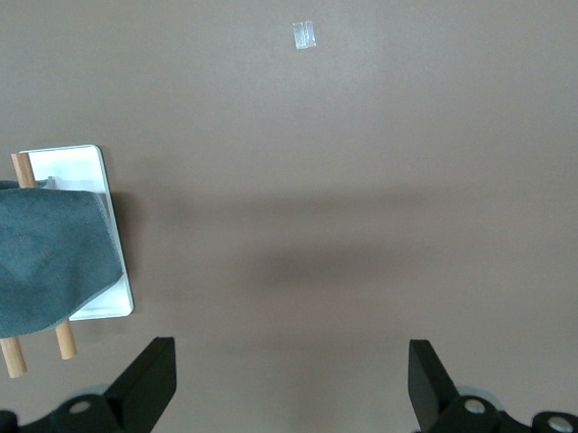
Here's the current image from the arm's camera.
left/right distance from the fingertips to the cloth at <54, 254>
Use centimetres.
Left by 28.2 cm.

I want to know how far the cloth at <54, 254> is from the camera. Use centimetres.
43.2 cm.

